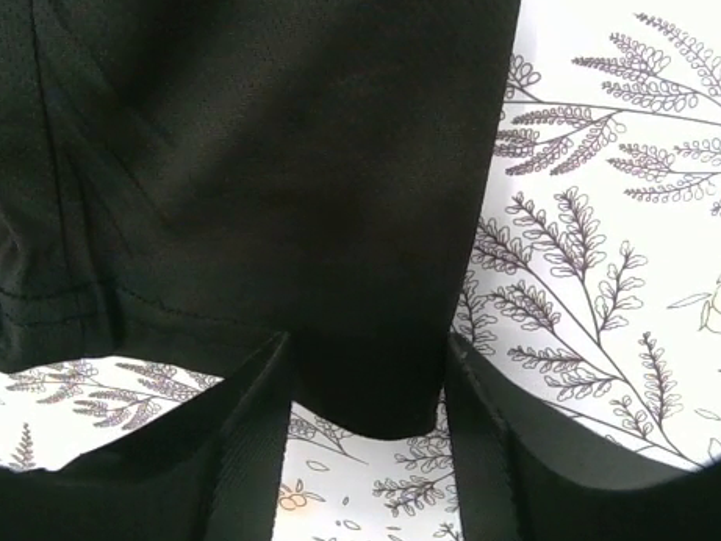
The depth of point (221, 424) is 92 mm.
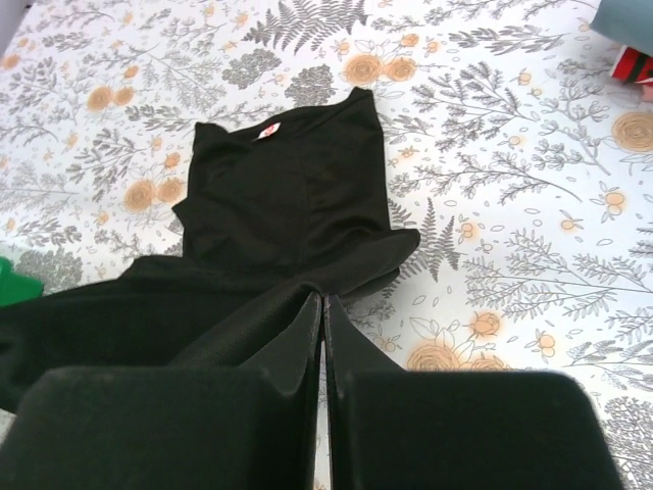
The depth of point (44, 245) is 475 mm.
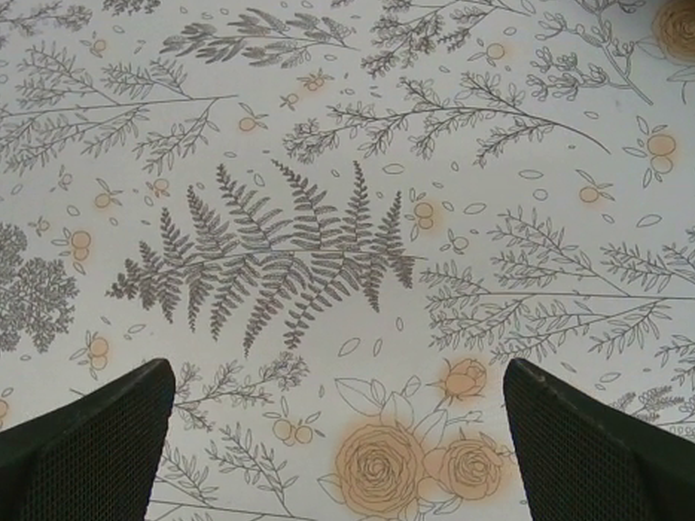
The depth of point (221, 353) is 283 mm.
